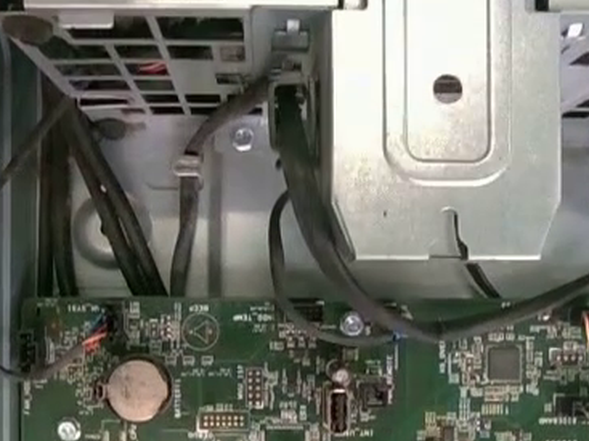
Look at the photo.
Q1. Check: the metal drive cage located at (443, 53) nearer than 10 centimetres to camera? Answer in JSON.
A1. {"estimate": false}

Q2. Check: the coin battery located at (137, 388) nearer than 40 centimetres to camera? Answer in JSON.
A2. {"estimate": true}

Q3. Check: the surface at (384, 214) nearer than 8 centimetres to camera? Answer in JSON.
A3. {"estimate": false}

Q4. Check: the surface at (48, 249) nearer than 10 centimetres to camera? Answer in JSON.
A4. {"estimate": false}

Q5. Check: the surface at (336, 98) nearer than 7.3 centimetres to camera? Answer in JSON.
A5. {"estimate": false}

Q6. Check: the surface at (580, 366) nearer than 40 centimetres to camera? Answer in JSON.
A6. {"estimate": true}

